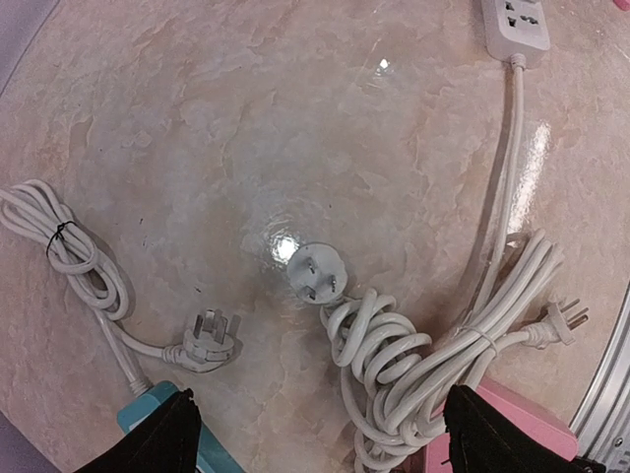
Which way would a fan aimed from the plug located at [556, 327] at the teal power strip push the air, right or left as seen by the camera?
Left
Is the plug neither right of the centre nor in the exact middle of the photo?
No
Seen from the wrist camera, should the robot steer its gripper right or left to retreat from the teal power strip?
Right
